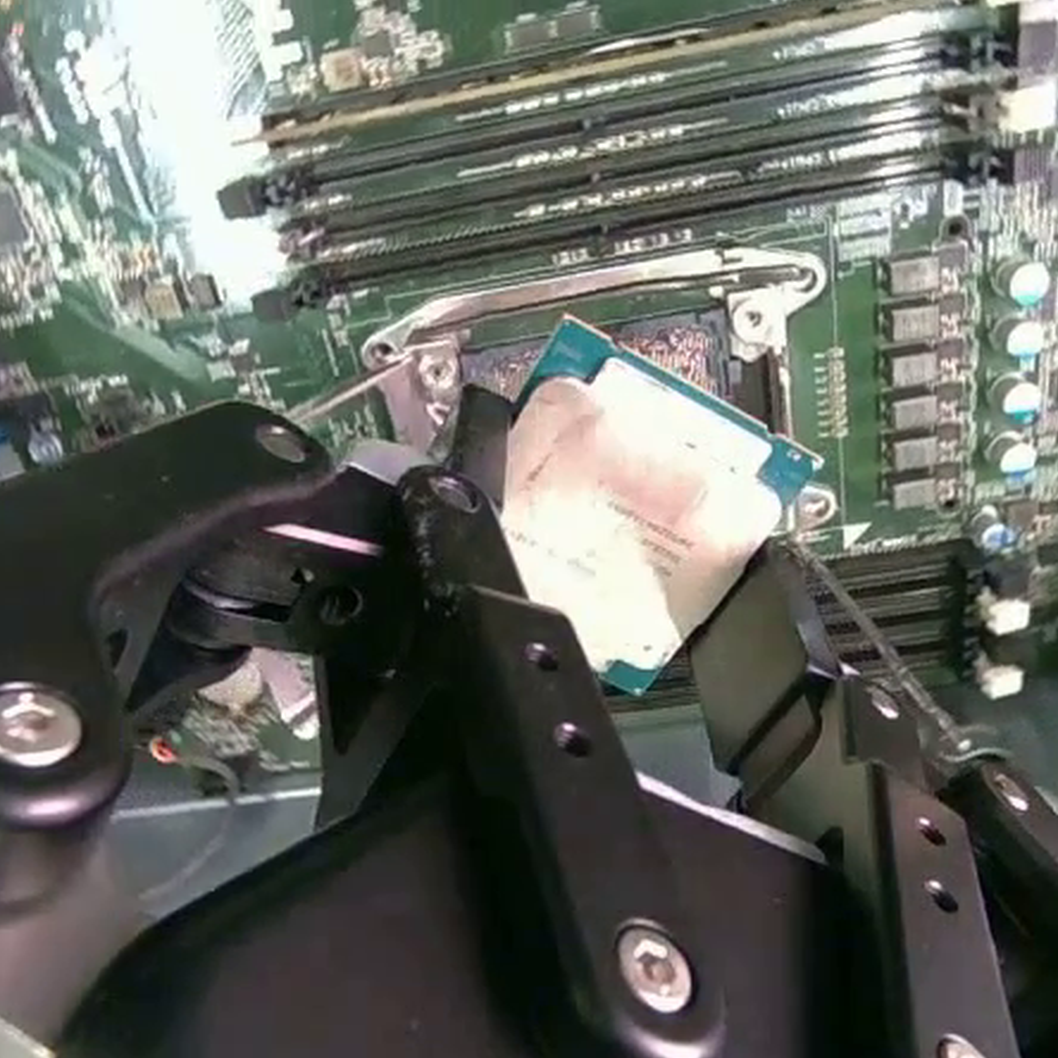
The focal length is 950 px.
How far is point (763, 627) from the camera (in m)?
0.144
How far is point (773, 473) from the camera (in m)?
0.147
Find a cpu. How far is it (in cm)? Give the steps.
Position in the image: (635, 527)
Opposite edges: (520, 400), (730, 587)
Span in pixels = sqrt((730 - 520)**2 + (587 - 400)**2) = 281 px
True span ~ 4.5 cm
Distance from the camera = focal length * true span / span in pixels = 950 * 4.5 / 281 = 15.2 cm
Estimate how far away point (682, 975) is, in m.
0.064
